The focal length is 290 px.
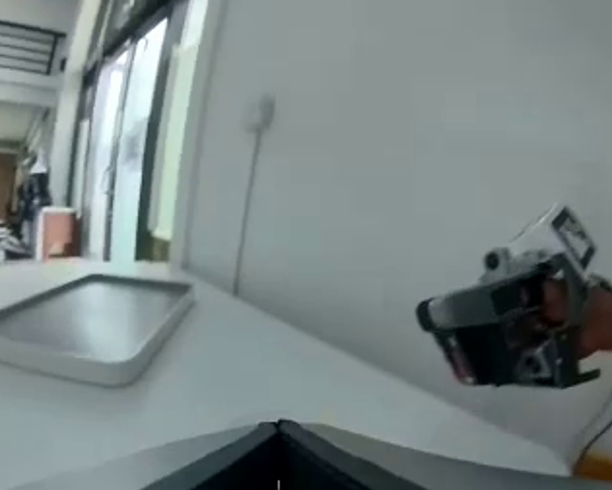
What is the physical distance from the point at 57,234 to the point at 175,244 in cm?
257.2

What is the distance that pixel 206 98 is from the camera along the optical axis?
985 mm

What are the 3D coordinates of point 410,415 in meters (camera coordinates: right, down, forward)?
(0.140, 0.213, 0.335)

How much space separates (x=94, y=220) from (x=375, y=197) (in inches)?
115.12

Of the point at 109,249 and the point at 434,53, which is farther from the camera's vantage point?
the point at 109,249

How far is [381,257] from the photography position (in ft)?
2.091

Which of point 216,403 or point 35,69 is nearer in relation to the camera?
point 216,403

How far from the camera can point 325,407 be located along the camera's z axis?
324 millimetres

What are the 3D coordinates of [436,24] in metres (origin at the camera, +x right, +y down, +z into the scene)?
(0.301, -0.497, 0.575)

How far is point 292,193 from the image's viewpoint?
0.772 meters

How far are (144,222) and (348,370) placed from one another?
1792 mm

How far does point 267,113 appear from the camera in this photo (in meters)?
0.816

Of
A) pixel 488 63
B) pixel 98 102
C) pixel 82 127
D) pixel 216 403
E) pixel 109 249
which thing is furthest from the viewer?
pixel 82 127

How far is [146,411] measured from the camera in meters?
0.244

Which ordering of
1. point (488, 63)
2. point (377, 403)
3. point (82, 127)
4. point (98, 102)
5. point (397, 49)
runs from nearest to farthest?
point (377, 403), point (488, 63), point (397, 49), point (98, 102), point (82, 127)

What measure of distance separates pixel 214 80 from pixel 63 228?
8.995 ft

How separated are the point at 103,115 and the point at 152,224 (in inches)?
71.97

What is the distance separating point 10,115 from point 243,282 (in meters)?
5.672

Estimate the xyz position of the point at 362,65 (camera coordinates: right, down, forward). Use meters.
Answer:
(0.144, -0.437, 0.672)

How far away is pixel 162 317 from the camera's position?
0.461 m

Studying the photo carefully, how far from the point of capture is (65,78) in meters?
2.856

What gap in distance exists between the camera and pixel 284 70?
2.624 feet

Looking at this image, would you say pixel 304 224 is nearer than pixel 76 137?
Yes
